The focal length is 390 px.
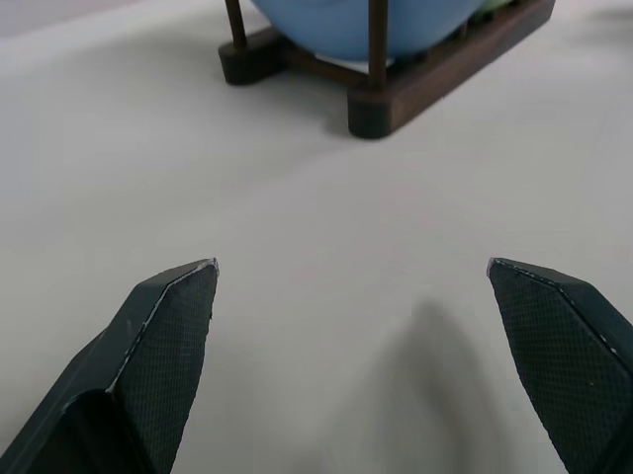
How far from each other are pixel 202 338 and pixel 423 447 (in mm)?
60

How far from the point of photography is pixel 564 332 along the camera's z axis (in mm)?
71

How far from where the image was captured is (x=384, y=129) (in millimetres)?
192

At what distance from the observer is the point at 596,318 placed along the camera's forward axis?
6.6cm

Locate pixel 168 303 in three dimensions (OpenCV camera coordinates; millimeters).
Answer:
(-28, 12, 73)

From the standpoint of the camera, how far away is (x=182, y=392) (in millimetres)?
76

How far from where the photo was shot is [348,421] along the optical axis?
99 mm

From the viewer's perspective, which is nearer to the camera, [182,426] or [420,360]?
[182,426]

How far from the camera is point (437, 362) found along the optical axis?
0.356 feet

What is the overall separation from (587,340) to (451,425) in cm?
4.5

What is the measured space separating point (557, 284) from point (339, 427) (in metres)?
0.06

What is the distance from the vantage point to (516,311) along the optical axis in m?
0.09

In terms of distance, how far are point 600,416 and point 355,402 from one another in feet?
0.18

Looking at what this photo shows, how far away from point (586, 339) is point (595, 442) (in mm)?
17

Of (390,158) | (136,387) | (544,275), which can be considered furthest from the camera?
(390,158)

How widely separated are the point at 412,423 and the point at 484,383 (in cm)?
2.3

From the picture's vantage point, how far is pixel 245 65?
0.24 metres

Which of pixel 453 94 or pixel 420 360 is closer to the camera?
pixel 420 360

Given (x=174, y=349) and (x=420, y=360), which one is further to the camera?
(x=420, y=360)

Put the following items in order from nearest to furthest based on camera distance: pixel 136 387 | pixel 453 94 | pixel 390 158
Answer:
pixel 136 387 < pixel 390 158 < pixel 453 94

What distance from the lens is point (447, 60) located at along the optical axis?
210 millimetres

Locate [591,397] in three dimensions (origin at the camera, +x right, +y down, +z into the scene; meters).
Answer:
(0.046, 0.026, 0.064)

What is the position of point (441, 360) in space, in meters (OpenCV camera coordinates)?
(0.035, 0.034, 0.109)
